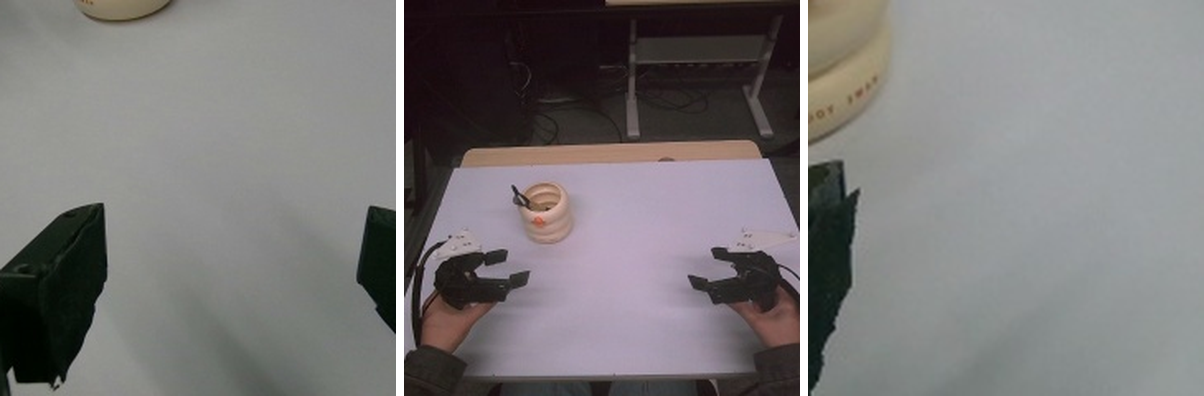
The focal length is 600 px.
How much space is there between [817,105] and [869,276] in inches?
2.42

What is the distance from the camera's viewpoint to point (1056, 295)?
0.206 meters

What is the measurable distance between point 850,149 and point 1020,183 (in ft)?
0.218

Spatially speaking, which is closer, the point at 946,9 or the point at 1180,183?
the point at 1180,183

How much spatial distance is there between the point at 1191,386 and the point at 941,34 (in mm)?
180

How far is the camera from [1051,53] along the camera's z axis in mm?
279

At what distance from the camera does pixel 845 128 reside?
231 mm

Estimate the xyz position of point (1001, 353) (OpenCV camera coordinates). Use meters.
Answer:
(-0.002, 0.049, 0.190)

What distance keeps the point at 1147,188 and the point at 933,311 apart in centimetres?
10.2

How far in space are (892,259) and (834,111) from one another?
5.7cm

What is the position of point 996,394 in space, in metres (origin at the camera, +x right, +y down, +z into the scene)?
(-0.003, 0.059, 0.182)

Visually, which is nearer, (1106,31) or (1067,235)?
(1067,235)

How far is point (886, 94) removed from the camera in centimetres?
24.4

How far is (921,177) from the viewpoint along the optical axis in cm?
22.4

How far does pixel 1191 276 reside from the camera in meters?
0.220

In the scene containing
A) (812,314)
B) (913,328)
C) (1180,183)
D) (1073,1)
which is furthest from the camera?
(1073,1)

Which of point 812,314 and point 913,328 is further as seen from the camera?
point 913,328

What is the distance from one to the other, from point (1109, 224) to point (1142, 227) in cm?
1.3

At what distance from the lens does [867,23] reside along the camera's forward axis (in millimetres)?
195

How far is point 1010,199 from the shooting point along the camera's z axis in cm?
22.5

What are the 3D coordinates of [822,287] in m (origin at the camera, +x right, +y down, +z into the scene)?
(-0.026, 0.013, 0.086)

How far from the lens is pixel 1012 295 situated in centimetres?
20.2

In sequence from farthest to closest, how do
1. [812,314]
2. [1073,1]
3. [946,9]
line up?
[1073,1] → [946,9] → [812,314]
